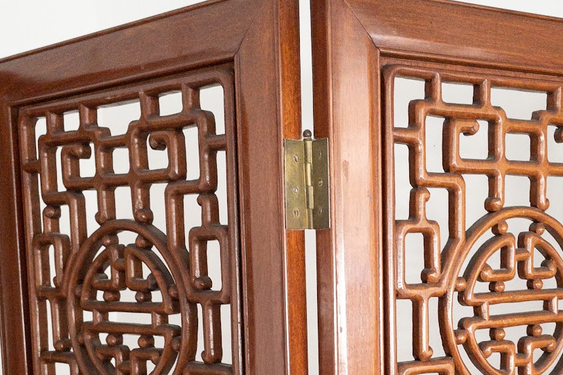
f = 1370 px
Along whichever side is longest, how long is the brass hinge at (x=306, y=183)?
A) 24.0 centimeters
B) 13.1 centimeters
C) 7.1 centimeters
C) 7.1 centimeters
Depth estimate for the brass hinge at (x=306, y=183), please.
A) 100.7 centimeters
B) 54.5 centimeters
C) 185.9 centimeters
A) 100.7 centimeters
